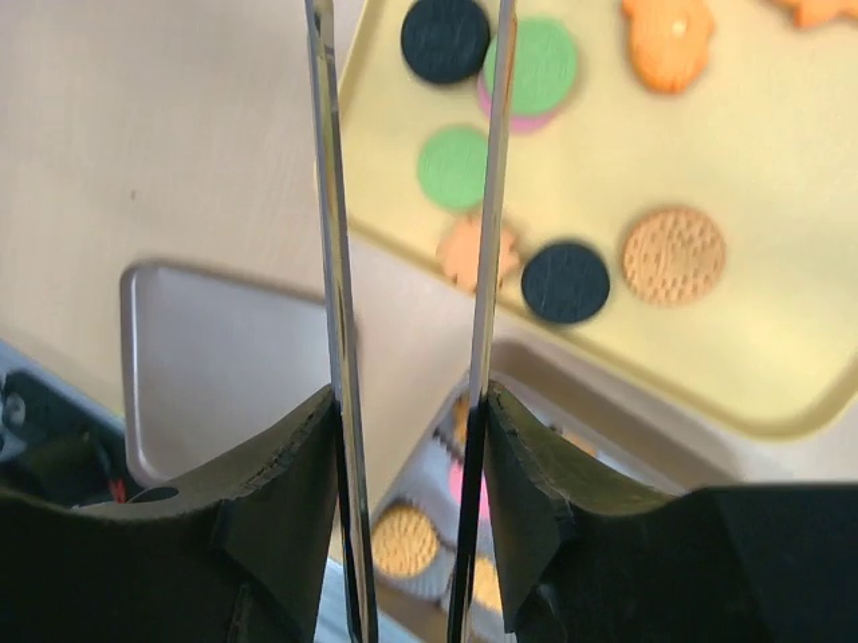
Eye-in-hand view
If the photo is trimmed a little at a time from the bottom, which of the pink cookie @ (519, 123) or the black cookie @ (565, 280) gets cut off first? the black cookie
If a cloth were dragged sideways across the view toward the right, which would be the final one it met, the green cookie @ (546, 54) or the tan round cookie @ (675, 251)? the tan round cookie
If a scanner read the photo column by column starting from the right, which would it reach first: the tan round cookie @ (675, 251) or the green cookie @ (546, 54)? the tan round cookie
